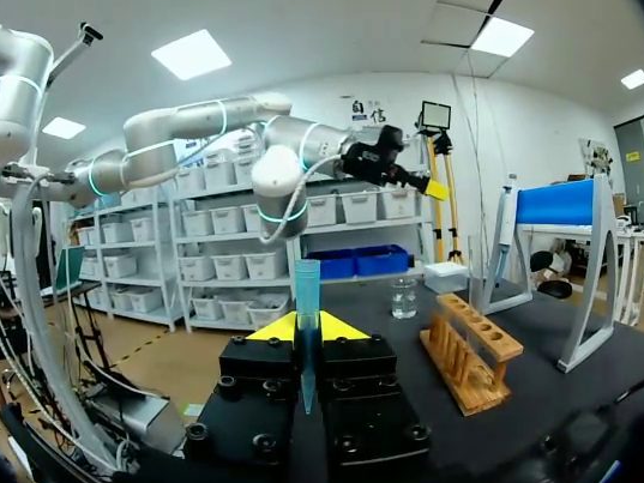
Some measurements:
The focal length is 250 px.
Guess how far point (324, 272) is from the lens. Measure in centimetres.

199cm

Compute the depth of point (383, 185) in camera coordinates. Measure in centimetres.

43cm

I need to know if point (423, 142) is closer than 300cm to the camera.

yes

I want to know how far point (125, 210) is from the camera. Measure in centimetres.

251cm

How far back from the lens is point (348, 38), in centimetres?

177cm

